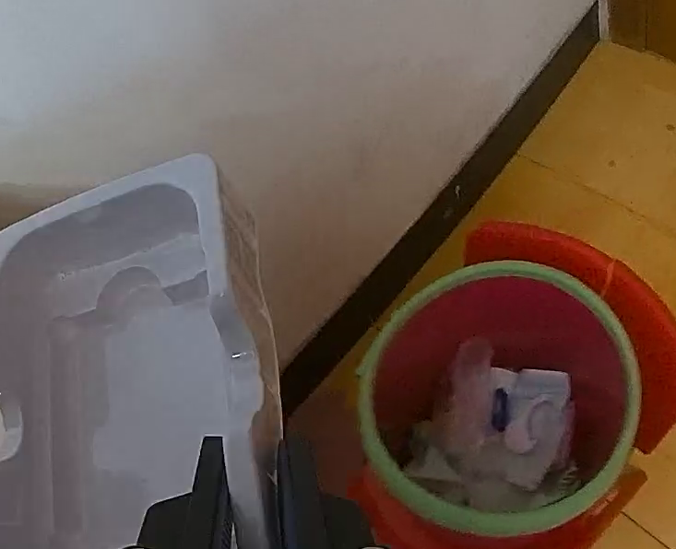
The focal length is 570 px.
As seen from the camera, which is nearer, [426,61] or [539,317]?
[539,317]

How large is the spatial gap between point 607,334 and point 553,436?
0.469 feet

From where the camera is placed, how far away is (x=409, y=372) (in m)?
0.552

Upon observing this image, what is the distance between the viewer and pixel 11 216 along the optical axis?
495mm

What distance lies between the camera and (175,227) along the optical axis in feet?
0.487

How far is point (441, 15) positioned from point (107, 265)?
79.4 cm

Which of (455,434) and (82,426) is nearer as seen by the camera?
(82,426)

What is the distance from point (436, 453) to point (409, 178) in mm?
518

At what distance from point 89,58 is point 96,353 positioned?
431 mm

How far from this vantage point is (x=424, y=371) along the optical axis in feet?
1.880

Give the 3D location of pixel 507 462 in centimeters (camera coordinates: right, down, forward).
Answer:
(17.5, 18.5, 53.3)

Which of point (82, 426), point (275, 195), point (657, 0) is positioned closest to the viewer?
point (82, 426)

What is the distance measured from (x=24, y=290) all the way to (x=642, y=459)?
92.4cm

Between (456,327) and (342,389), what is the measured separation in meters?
0.489

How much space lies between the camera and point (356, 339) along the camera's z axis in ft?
3.436

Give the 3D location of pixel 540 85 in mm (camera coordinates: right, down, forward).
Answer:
(449, -410, 1134)

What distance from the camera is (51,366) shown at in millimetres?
147

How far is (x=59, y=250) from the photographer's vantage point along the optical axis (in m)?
0.148

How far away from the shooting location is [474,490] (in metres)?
0.528

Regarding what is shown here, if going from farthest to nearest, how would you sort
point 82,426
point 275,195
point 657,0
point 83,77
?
1. point 657,0
2. point 275,195
3. point 83,77
4. point 82,426

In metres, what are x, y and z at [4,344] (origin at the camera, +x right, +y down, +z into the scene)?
(-0.092, 0.019, 0.137)

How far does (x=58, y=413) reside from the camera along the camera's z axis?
0.470 feet
